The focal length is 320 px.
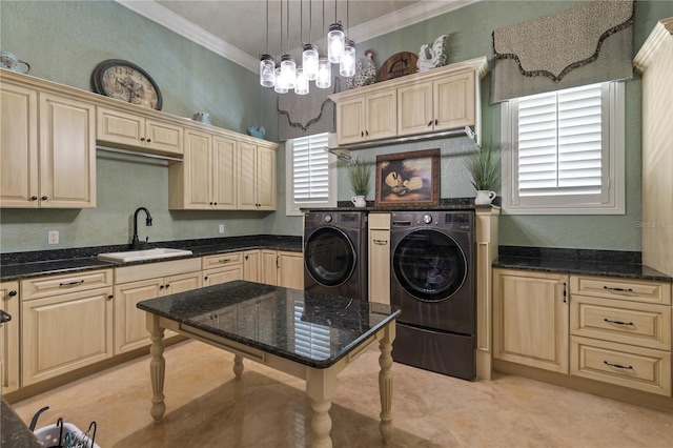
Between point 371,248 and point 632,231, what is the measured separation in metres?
2.06

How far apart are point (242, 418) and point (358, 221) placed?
70.5 inches

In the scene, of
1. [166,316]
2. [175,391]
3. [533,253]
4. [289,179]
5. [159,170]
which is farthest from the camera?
[289,179]

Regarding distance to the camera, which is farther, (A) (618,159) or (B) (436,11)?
(B) (436,11)

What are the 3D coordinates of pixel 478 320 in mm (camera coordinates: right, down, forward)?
(1121, 757, 2551)

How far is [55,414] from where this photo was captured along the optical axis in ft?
6.83

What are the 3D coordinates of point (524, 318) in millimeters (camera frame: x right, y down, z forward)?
(1451, 728, 2506)

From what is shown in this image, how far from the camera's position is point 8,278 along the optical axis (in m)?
2.10

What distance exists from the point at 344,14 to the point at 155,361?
3.69 metres

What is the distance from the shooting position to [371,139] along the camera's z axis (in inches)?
130

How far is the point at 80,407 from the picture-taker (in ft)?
7.07

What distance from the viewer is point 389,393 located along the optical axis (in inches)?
70.1

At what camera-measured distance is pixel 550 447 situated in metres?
1.79

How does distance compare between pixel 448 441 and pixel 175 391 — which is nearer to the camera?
pixel 448 441

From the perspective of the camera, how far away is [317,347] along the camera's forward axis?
1.25 m

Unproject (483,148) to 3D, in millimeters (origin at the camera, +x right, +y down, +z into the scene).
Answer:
(1413, -724, 3121)

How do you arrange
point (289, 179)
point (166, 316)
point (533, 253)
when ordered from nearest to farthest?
point (166, 316) < point (533, 253) < point (289, 179)

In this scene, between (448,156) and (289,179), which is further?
(289,179)

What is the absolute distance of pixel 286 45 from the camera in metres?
4.14

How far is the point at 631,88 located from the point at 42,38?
15.7 ft

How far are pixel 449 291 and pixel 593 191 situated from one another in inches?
57.6

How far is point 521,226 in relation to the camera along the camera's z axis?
2.96 meters

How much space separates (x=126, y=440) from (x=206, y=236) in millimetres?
2459
